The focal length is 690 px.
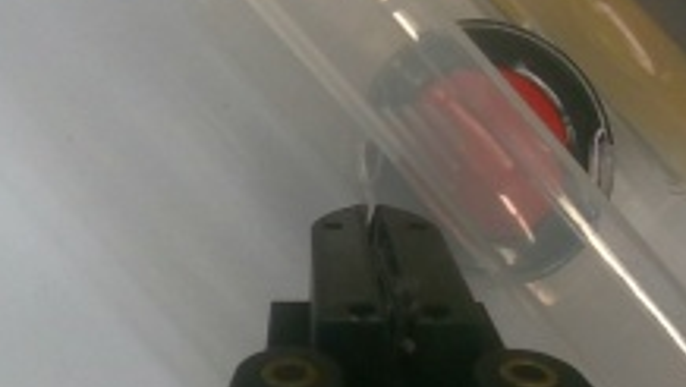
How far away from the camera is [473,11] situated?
0.671 feet

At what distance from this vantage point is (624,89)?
0.634ft

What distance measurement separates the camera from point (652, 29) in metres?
0.187

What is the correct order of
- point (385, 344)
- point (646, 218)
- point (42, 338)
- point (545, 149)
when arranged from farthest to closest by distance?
point (646, 218) → point (42, 338) → point (545, 149) → point (385, 344)

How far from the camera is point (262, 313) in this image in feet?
0.561

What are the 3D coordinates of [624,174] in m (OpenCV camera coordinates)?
(0.083, -0.005, 0.208)

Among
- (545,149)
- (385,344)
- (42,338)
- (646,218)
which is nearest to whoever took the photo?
(385,344)

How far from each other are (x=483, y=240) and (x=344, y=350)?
0.044 metres

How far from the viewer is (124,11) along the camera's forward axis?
17.8 centimetres

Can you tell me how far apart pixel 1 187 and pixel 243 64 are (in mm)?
69

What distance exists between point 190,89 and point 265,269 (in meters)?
0.051

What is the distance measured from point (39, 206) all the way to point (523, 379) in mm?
130

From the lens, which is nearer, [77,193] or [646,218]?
[77,193]

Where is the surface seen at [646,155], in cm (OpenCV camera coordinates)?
(9.1, -1.1, 21.1)

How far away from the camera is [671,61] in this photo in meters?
0.188

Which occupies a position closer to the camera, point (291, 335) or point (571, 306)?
point (291, 335)

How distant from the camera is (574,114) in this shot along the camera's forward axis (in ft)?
0.542

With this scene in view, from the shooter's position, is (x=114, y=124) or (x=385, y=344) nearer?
(x=385, y=344)

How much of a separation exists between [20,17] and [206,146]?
57 mm

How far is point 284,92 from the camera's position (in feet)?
0.607

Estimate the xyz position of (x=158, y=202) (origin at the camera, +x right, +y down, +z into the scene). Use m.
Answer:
(-0.046, 0.002, 0.170)

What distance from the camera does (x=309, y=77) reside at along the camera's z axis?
18.7 cm
